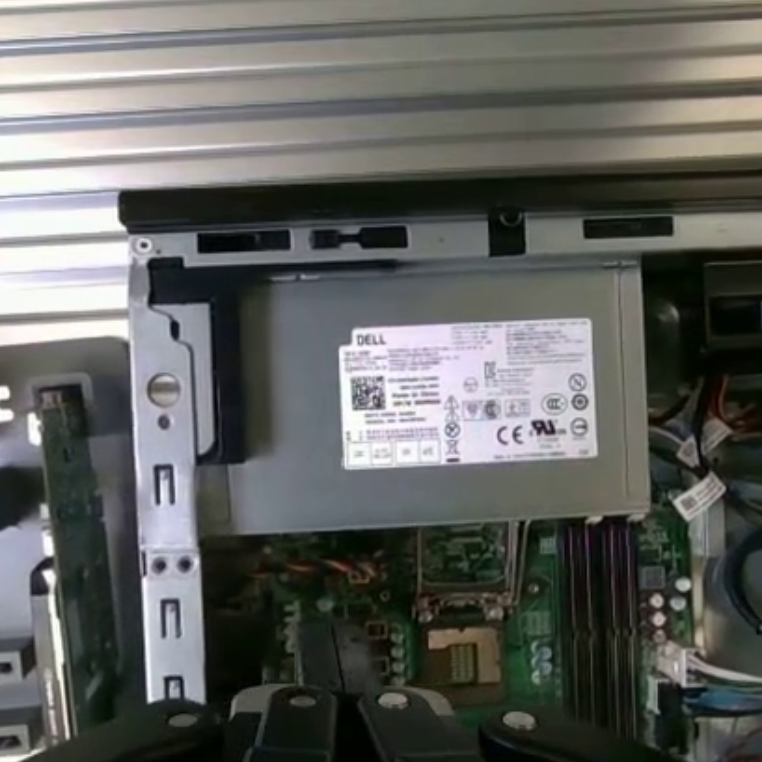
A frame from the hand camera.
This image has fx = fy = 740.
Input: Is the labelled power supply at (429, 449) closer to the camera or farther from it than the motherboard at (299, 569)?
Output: Closer
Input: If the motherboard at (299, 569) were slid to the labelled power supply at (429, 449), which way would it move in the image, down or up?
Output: Up
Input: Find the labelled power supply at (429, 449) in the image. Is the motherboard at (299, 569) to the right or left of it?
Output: Left
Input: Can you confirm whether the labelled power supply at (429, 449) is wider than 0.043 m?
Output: Yep
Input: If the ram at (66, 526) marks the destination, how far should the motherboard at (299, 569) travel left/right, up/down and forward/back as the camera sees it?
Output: Left by 0.099 m; up by 0.029 m; back by 0.056 m
